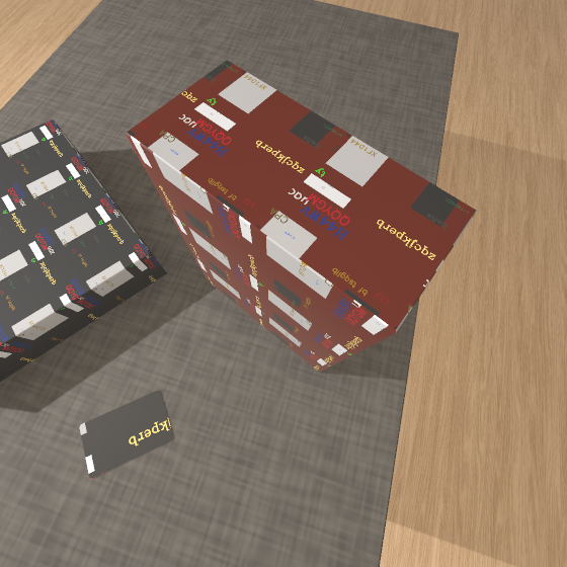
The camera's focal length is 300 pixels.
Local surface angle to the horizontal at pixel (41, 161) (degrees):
0 deg
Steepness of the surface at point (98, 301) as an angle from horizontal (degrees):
90 deg
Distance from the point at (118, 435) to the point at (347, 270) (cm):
31.0 cm
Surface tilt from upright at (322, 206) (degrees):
90 deg
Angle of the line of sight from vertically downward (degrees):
21 deg
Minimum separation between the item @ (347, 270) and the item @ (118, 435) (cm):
12.7 cm
